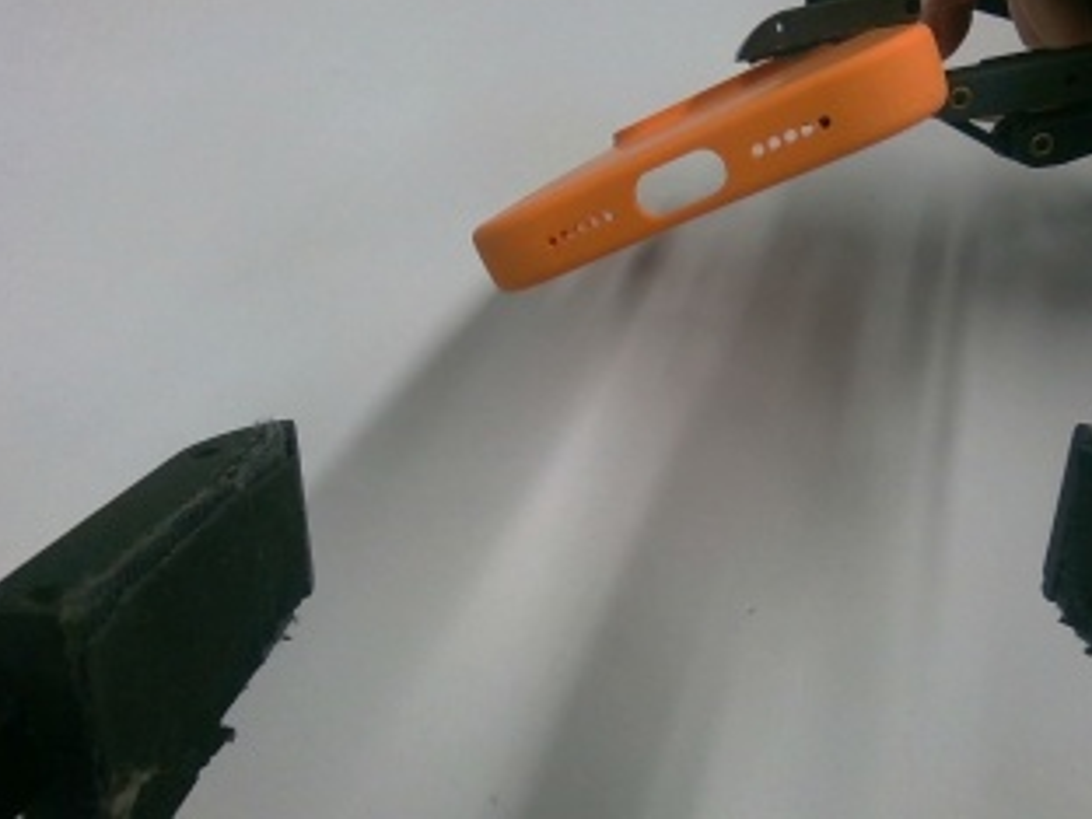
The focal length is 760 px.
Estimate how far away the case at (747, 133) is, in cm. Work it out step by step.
True span ≈ 6.6 cm
Edges: (478, 245), (934, 56)
Apparent span = √((934 - 478)² + (245 - 56)²) = 494 px
Depth = focal length × true span / apparent span = 760 × 6.6 / 494 = 10.2 cm
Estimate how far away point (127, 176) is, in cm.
24.5
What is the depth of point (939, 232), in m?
0.296
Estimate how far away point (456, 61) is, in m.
0.315
